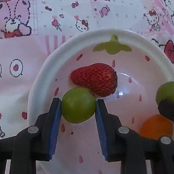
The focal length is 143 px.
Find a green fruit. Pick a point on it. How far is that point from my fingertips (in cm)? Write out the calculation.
Where the fingertips would meet: at (77, 104), depth ~ 13.1 cm
Green fruit: at (78, 104), depth ~ 11.3 cm
Forward = object depth - fingertip depth = 11.3 - 13.1 = -1.8 cm
Right of the fingertips ~ 0.1 cm
Down from the fingertips ~ -0.4 cm
Straight-line distance = sqrt(forward**2 + right**2 + down**2) = sqrt((-1.8)**2 + 0.1**2 + (-0.4)**2) = 1.8 cm
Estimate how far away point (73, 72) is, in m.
0.152
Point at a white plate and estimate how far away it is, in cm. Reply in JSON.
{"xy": [39, 80], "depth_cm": 12.8}
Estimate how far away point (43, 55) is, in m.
0.145
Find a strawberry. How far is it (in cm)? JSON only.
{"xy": [94, 78], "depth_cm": 14.1}
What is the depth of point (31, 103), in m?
0.120
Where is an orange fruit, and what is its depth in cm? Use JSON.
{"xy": [155, 127], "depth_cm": 13.4}
